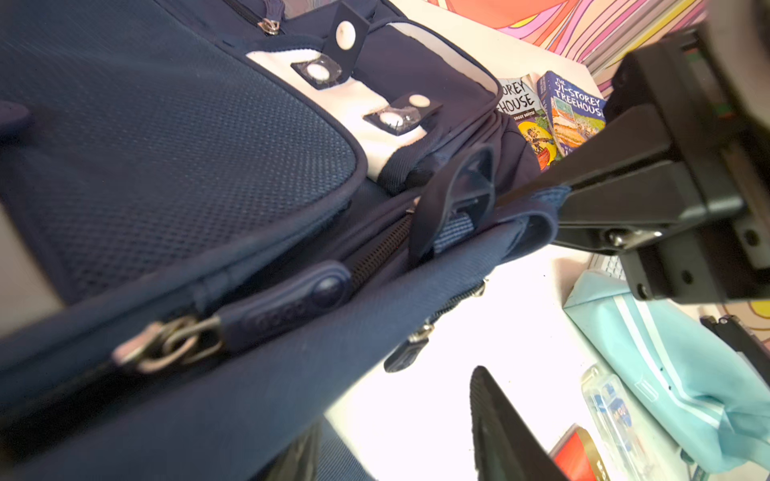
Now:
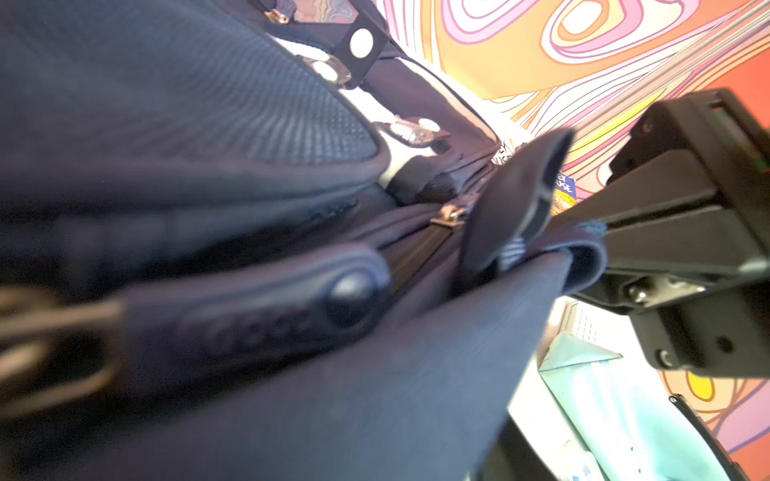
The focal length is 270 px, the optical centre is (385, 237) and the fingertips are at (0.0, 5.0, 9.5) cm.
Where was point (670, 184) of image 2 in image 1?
[631, 141]
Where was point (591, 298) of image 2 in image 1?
[576, 245]
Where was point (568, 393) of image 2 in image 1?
[592, 325]
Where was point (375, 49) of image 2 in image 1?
[359, 38]
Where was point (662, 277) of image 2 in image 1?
[625, 226]
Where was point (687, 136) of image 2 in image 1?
[652, 89]
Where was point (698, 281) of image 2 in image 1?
[652, 228]
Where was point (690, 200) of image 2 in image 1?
[646, 156]
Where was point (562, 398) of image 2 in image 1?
[587, 330]
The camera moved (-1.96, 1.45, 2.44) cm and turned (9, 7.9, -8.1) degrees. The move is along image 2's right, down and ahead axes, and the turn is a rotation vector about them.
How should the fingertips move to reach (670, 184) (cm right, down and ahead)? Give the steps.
Same point in image 1: (631, 141)
Lens distortion: small
Without the rotation = (631, 141) rotated by (-9, -7.9, 8.1) degrees = (571, 222)
Parallax in x = 571 − 670 = -99 px
Pixels from centre = 571 − 385 = 186 px
Depth = (focal length × move right − pixels from centre × move ahead) / parallax = (270 × (-1.96) − 186 × 2.44) / (-99) = (-529.2 − 453.84) / (-99) = -983.04 / (-99) = 9.9 cm
Right of the camera ≈ 10.6 cm
Down from the camera ≈ -1.8 cm
From the fingertips = (right, down, depth) − fingertips = (10.6, -1.8, 9.9) − (0.0, 5.0, 9.5) = (10.6, -6.8, 0.4) cm
Between the fingers? no
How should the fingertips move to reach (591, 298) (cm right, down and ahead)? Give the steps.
Same point in image 1: (576, 245)
Lens distortion: small
Without the rotation = (576, 245) rotated by (-9, -7.9, 8.1) degrees = (523, 309)
Parallax in x = 523 − 591 = -68 px
Pixels from centre = 523 − 385 = 138 px
Depth = (focal length × move right − pixels from centre × move ahead) / parallax = (270 × (-1.96) − 138 × 2.44) / (-68) = (-529.2 − 336.72) / (-68) = -865.92 / (-68) = 12.7 cm
Right of the camera ≈ 9.7 cm
Down from the camera ≈ 2.7 cm
From the fingertips = (right, down, depth) − fingertips = (9.7, 2.7, 12.7) − (0.0, 5.0, 9.5) = (9.7, -2.3, 3.2) cm
Between the fingers? no
